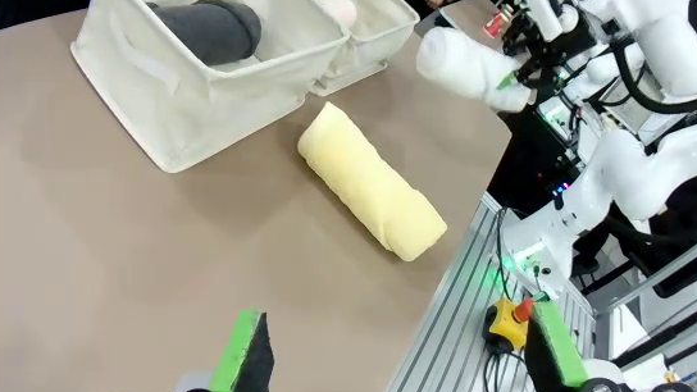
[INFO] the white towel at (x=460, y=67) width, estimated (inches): 3.2
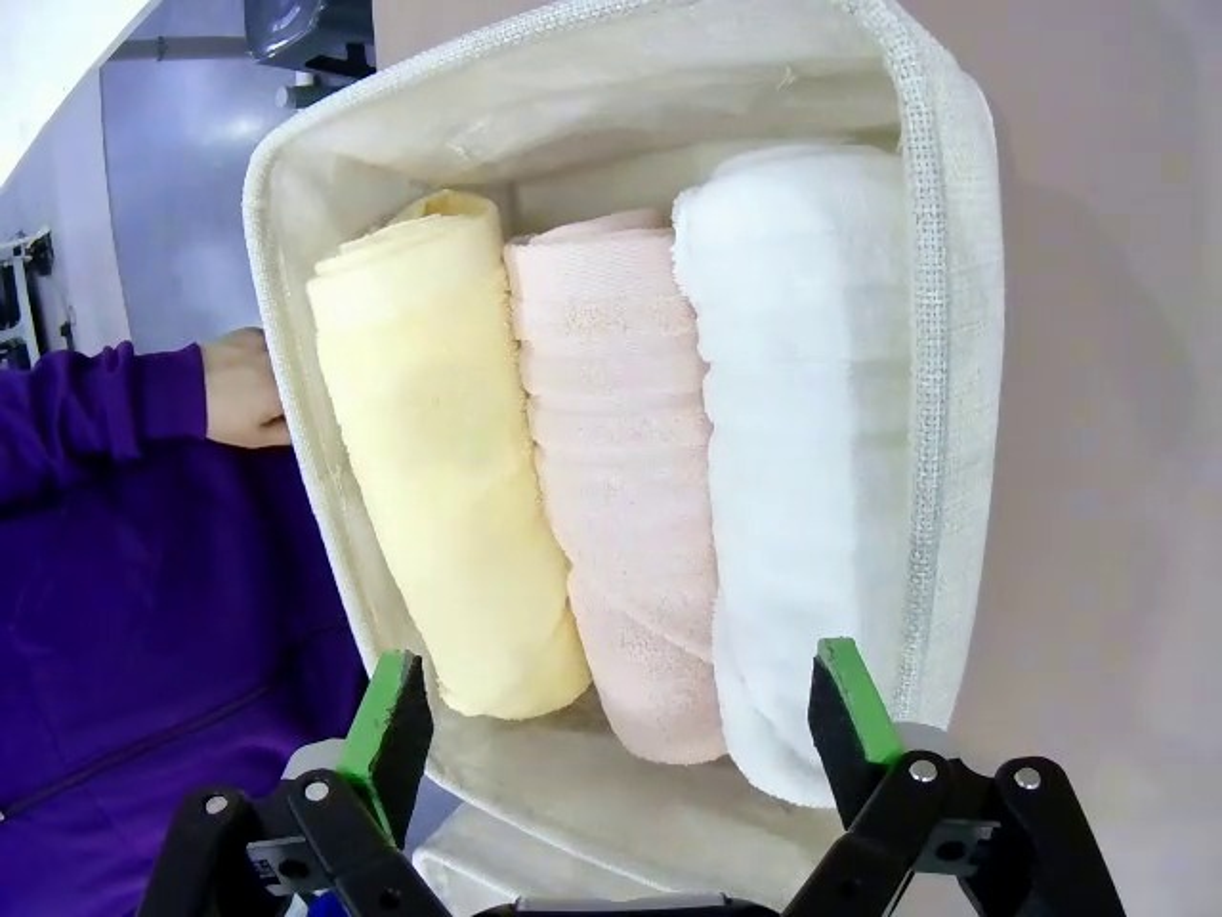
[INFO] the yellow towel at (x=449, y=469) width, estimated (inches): 2.6
